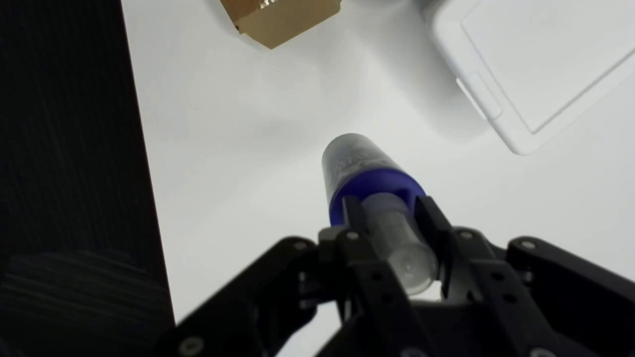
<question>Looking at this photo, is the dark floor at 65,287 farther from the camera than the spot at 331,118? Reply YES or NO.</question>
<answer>YES</answer>
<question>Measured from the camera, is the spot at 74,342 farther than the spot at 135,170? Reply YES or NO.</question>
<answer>YES</answer>
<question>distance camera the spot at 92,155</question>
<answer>127.6 centimetres</answer>
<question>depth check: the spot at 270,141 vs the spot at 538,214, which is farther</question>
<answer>the spot at 538,214</answer>
